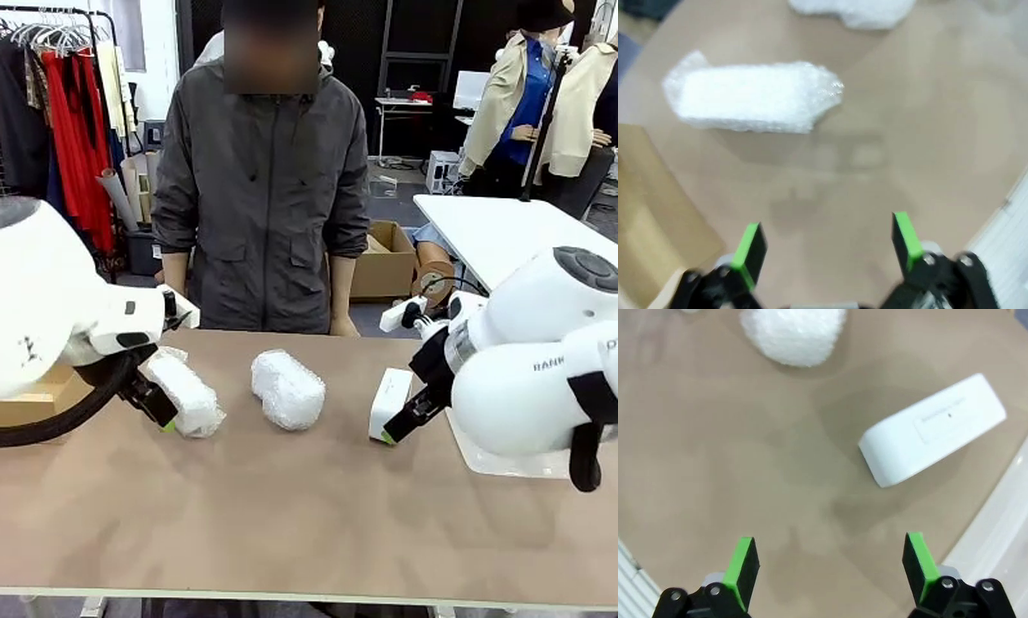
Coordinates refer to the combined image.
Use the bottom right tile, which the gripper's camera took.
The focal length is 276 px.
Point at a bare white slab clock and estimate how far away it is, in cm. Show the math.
Location: (931, 427)
Opposite edges: (916, 402), (946, 456)
Span in the image = √((946 - 916)² + (456 - 402)²) = 62 px
Actual span ≈ 4.8 cm
Distance = focal length × actual span / span in the image = 276 × 4.8 / 62 = 21.4 cm
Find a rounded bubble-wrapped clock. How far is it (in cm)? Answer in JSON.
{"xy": [797, 317], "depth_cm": 20.0}
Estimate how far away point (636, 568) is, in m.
0.37
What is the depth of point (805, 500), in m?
0.27
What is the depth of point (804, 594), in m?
0.26
